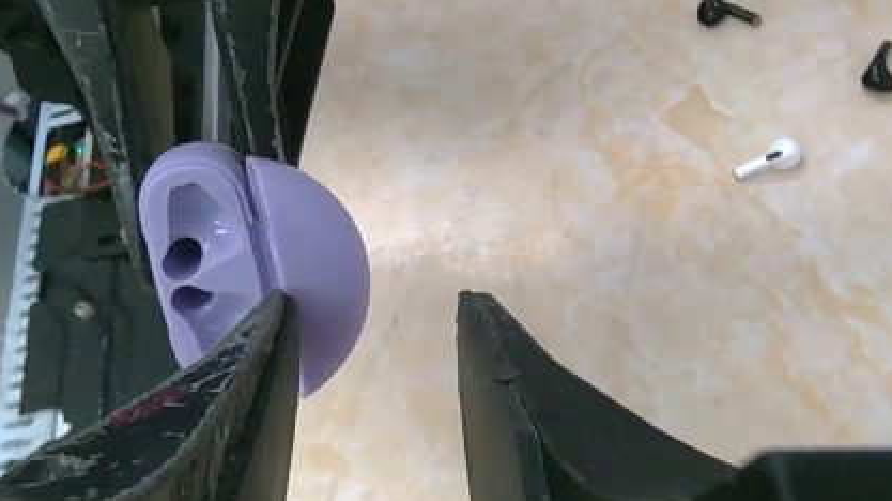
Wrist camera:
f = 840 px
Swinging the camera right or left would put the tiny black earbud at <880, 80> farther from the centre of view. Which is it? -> left
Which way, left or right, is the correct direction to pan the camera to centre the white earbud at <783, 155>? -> right
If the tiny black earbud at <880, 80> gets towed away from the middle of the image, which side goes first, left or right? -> right
